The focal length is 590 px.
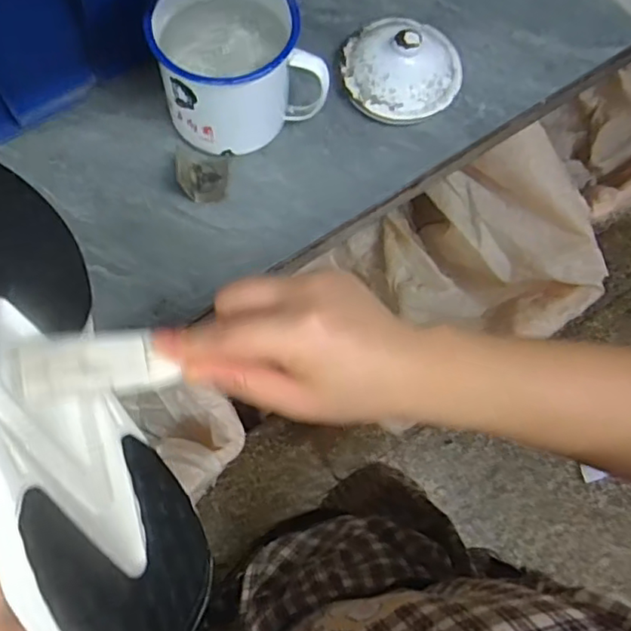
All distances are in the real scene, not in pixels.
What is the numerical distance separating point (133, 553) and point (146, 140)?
352 millimetres

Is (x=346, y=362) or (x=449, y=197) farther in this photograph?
(x=449, y=197)

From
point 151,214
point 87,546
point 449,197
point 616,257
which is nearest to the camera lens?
point 87,546

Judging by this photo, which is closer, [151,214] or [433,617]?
[433,617]

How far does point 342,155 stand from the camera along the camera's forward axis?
50.4cm

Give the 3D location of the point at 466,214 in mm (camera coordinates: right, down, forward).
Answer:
(260, -174, 1055)

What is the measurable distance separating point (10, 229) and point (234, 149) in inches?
9.00

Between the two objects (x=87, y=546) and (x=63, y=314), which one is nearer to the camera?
(x=87, y=546)

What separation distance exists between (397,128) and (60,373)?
0.36 metres

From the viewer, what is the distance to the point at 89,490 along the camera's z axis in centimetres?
26.1

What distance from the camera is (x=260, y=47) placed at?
46.8 centimetres

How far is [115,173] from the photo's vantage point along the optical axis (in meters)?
0.48

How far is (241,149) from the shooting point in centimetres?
48.4

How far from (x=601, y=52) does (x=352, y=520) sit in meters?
0.48

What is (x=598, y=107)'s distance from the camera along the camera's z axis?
1451 mm

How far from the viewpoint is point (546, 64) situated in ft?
1.82

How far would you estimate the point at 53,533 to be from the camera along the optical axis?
9.36 inches

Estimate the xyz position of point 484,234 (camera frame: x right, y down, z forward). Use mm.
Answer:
(290, -139, 1048)

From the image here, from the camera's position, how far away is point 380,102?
0.50 meters

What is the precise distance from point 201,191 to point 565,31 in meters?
0.37

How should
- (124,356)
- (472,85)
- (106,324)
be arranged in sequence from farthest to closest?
(472,85), (106,324), (124,356)

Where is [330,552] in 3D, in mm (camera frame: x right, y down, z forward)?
(11, 178, 443)

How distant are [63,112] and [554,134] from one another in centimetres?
121.4
